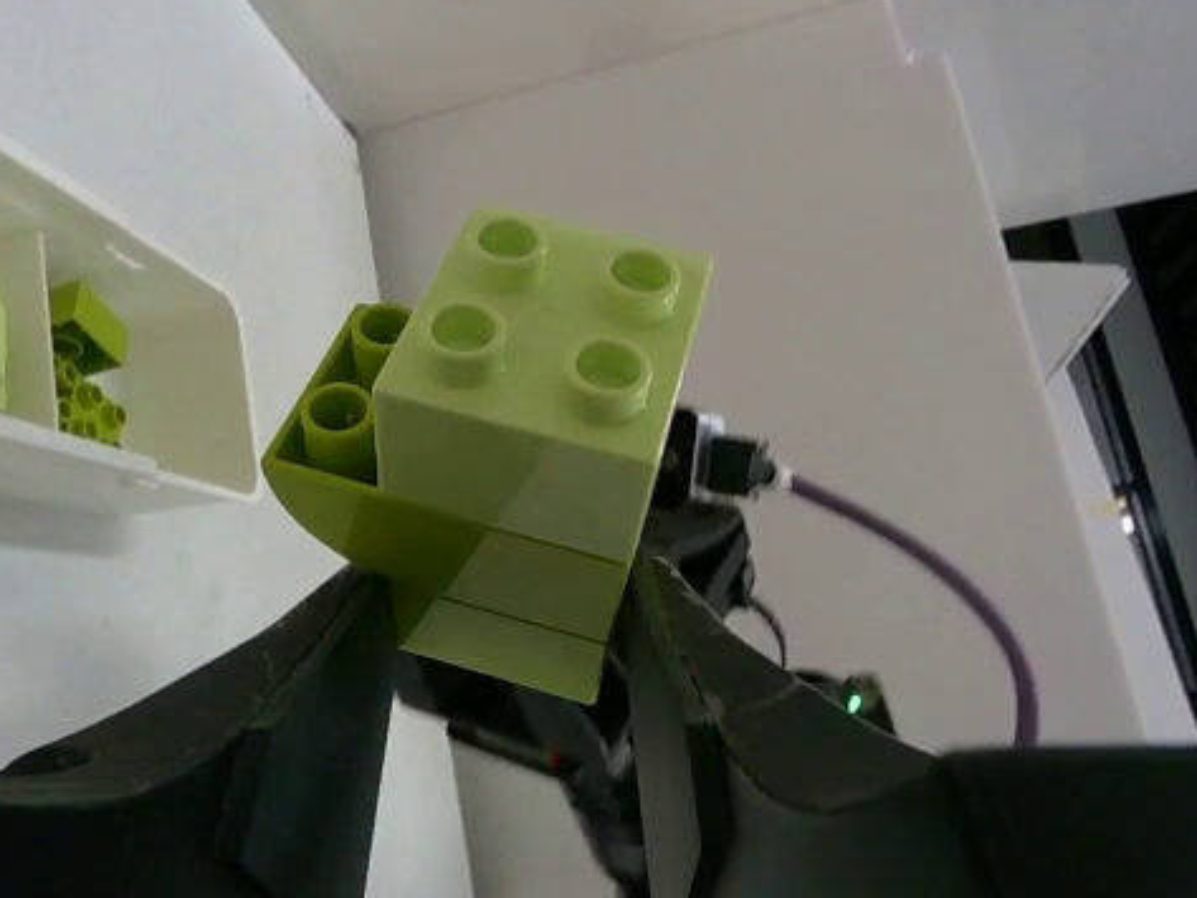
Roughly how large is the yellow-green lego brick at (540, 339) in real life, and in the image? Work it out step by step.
Real size ≈ 3.8 cm
Edge pixels: (489, 527), (571, 225)
Apparent size = √((571 - 489)² + (527 - 225)²) = 313 px
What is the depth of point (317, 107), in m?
0.817
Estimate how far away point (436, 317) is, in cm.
10.6
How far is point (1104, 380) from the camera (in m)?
3.607
